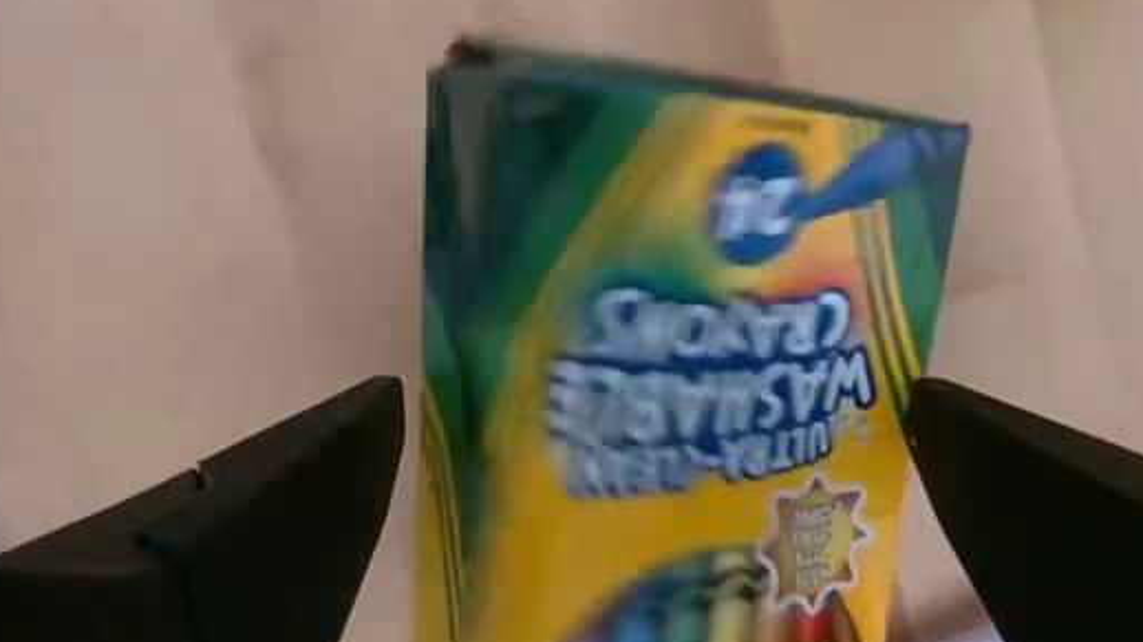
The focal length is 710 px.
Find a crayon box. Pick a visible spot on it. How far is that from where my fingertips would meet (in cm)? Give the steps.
Where the fingertips would meet: pixel (664, 404), depth ≈ 10.9 cm
Crayon box: pixel (687, 223), depth ≈ 8.9 cm
Ahead = object depth - fingertip depth = 8.9 - 10.9 = -2.0 cm
Right of the fingertips ≈ 0.1 cm
Down from the fingertips ≈ -2.6 cm
Straight-line distance = √(ahead² + right² + down²) = √((-2.0)² + 0.1² + (-2.6)²) = 3.3 cm
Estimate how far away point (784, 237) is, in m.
0.093
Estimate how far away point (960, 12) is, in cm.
12.1
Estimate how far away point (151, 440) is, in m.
0.144
